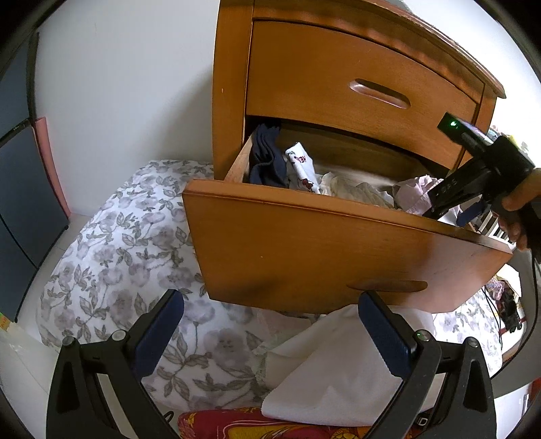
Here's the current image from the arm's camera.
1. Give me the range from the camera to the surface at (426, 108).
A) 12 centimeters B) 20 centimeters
B
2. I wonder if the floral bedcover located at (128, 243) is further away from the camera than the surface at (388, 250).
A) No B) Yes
B
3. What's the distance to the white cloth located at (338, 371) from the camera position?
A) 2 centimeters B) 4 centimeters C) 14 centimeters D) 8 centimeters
C
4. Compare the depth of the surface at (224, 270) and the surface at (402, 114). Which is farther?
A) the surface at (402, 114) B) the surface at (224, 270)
A
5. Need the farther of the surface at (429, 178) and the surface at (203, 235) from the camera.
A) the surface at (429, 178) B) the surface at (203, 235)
A
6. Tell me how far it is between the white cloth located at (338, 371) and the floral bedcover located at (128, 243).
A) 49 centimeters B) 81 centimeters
A
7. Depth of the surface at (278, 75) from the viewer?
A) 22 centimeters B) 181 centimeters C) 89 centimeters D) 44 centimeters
A
